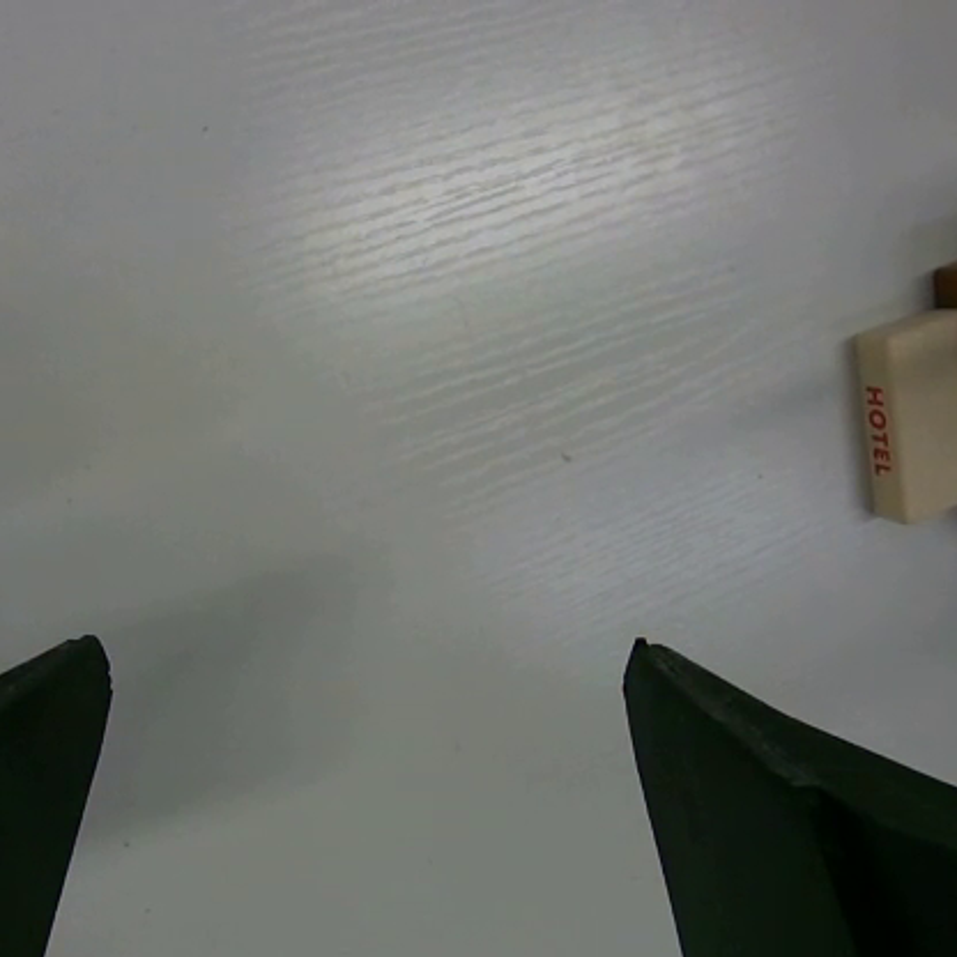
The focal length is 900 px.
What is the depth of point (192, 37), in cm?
20.7
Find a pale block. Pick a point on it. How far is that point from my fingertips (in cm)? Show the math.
Where the fingertips would meet: pixel (363, 665), depth ≈ 14.9 cm
Pale block: pixel (914, 362), depth ≈ 26.2 cm
Forward = object depth − fingertip depth = 26.2 − 14.9 = 11.3 cm
Right of the fingertips ≈ 15.6 cm
Down from the fingertips ≈ -7.5 cm
Total distance = √(forward² + right² + down²) = √(11.3² + 15.6² + (-7.5)²) = 20.7 cm
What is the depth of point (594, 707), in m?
0.281
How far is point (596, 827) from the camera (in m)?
0.293
